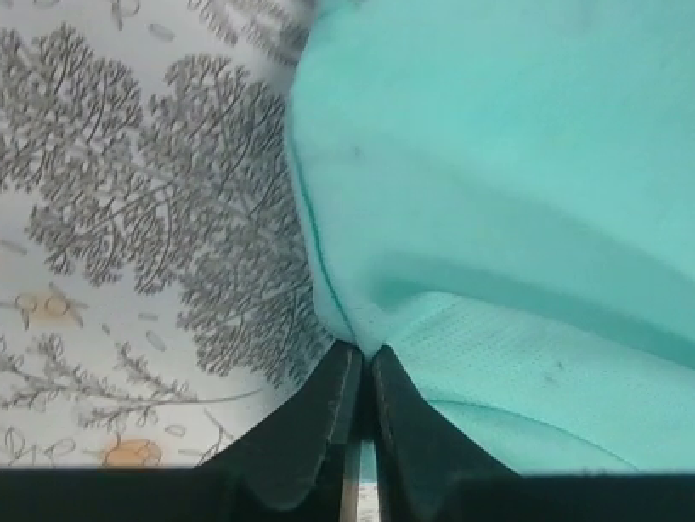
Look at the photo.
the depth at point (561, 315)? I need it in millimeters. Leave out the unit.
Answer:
218
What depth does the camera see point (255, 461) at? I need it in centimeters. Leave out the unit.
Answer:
8.0
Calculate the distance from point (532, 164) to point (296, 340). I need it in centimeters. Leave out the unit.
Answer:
10.0
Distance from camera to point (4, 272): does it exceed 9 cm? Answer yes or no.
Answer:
Yes.
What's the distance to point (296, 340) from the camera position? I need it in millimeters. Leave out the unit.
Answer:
235
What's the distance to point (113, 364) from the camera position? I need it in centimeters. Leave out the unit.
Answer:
22.9
